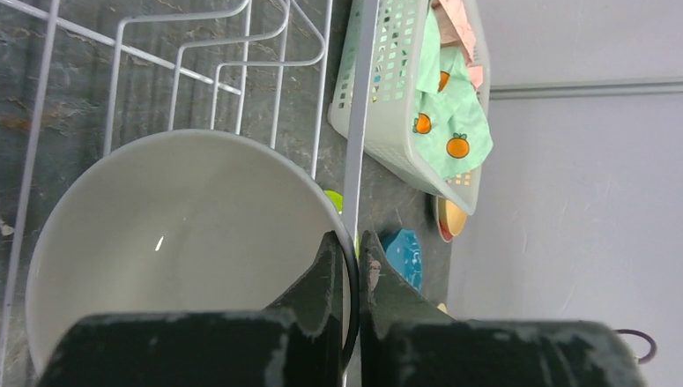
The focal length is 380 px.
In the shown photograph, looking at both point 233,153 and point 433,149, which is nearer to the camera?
point 233,153

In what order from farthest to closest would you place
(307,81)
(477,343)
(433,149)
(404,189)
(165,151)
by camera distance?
1. (404,189)
2. (433,149)
3. (307,81)
4. (165,151)
5. (477,343)

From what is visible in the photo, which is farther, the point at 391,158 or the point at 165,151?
the point at 391,158

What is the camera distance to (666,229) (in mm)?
754

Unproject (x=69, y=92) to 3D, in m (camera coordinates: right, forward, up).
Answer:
(-0.135, 0.193, 0.050)

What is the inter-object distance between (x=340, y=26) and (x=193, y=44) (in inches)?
7.91

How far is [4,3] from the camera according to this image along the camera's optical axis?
0.169 metres

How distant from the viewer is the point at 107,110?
0.686 feet

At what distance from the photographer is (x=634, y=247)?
0.778 metres

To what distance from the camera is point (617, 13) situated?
55.7cm

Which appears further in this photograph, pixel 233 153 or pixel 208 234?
pixel 208 234

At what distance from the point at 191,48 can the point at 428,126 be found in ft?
1.220

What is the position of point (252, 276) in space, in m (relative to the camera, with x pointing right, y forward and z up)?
(-0.041, 0.178, -0.038)

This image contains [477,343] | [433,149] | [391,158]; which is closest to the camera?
[477,343]

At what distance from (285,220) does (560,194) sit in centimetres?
86.5

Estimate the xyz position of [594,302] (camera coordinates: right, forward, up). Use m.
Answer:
(0.553, 0.804, -0.239)

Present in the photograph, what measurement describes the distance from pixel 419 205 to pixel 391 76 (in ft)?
1.249

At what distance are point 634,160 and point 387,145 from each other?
73.3cm

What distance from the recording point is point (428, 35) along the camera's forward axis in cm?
46.4

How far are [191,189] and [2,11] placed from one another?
0.366 feet

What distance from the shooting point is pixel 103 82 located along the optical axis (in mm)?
206

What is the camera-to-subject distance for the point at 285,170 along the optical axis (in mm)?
149

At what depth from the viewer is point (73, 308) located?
152mm
